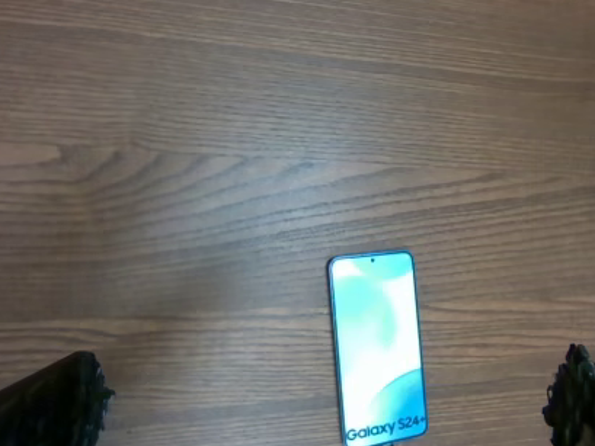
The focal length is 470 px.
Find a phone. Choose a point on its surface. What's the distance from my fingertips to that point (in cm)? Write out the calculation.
Where the fingertips would meet: at (331, 379), depth ~ 9.5 cm
Phone: at (373, 282), depth ~ 39.5 cm
Forward = object depth - fingertip depth = 39.5 - 9.5 = 30.0 cm
Right of the fingertips ~ 3.1 cm
Down from the fingertips ~ 2.4 cm
Total distance = sqrt(forward**2 + right**2 + down**2) = sqrt(30.0**2 + 3.1**2 + 2.4**2) = 30.3 cm
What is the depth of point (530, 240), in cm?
45.8
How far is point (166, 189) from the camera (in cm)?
35.7
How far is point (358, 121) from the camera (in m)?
0.409
